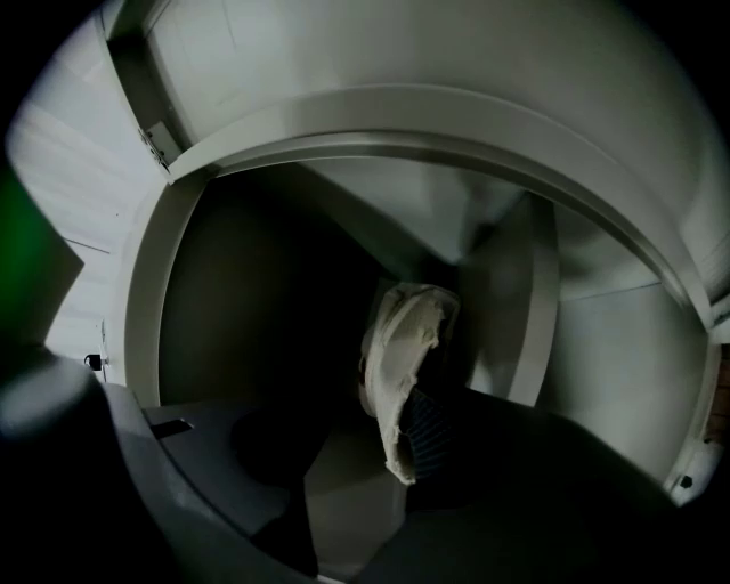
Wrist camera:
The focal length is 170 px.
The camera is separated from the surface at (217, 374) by 129mm.
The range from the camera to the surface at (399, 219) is 152mm.
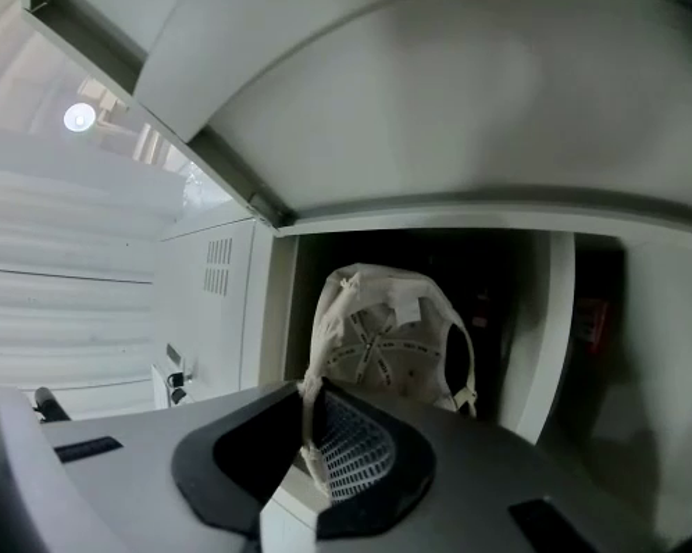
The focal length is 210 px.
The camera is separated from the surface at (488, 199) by 99mm.
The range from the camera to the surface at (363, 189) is 124mm.
